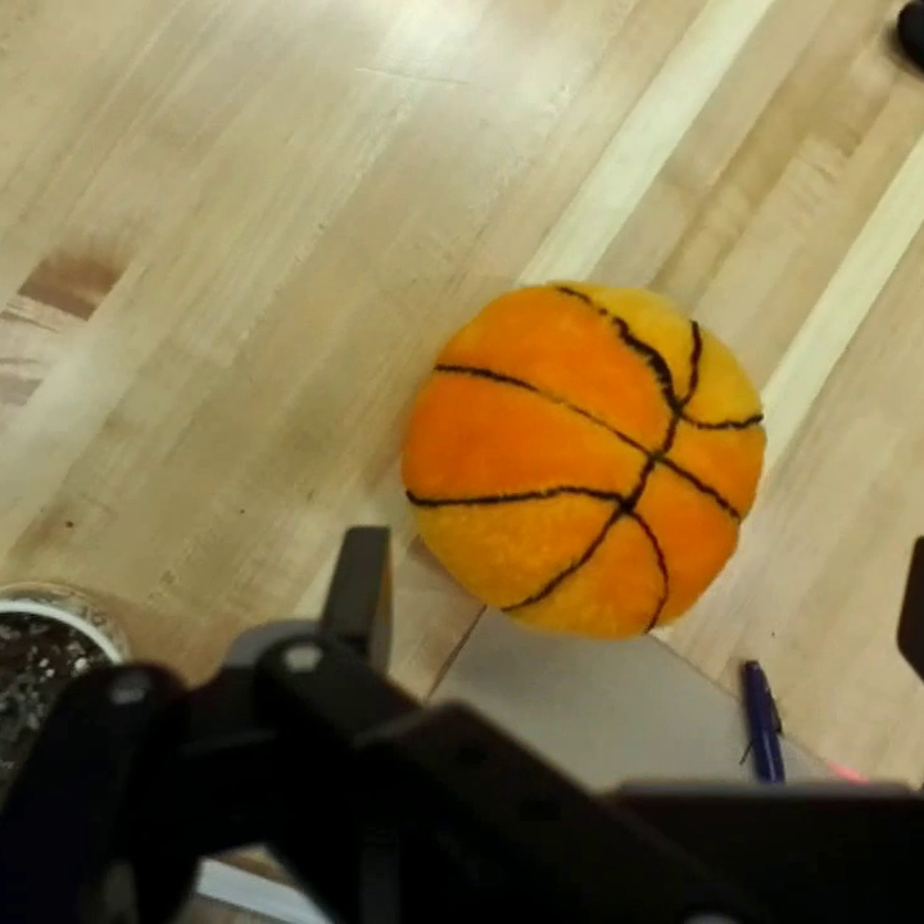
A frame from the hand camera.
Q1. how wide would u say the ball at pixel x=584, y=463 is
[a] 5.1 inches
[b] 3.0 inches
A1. [a] 5.1 inches

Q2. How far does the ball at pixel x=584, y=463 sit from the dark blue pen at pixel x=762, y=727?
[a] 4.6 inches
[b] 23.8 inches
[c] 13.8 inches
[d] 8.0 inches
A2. [d] 8.0 inches

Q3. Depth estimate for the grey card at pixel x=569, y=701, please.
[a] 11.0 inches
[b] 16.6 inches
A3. [b] 16.6 inches

